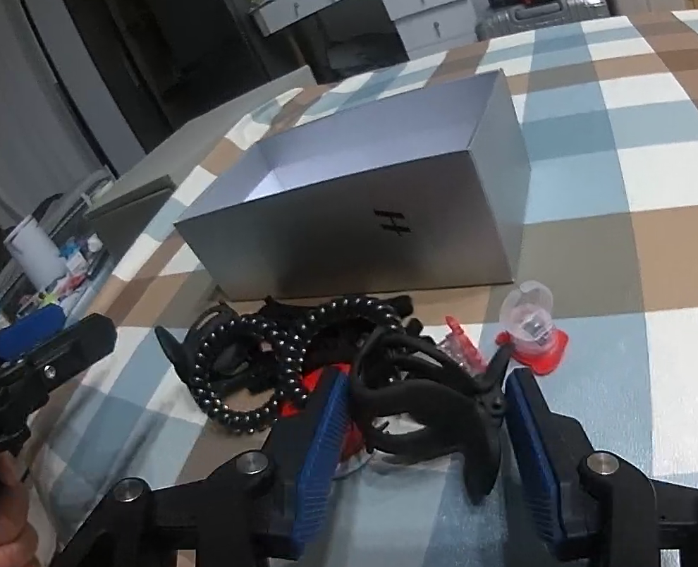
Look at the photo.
Ranking pixel (241, 75) and pixel (576, 90) by distance from the camera, which comes out farther?
pixel (241, 75)
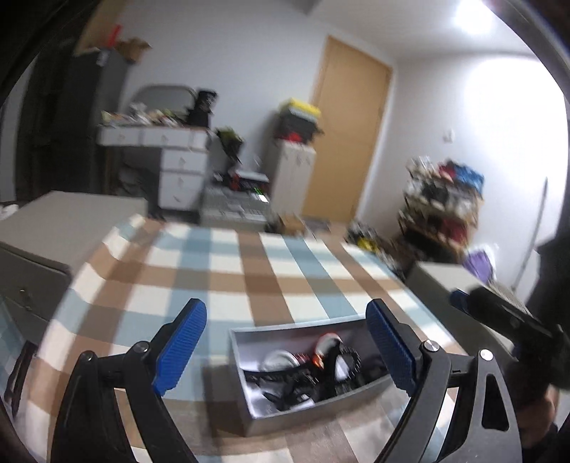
Ranking pixel (178, 77) and pixel (239, 285) by distance from the camera, which comes out farther?
pixel (178, 77)
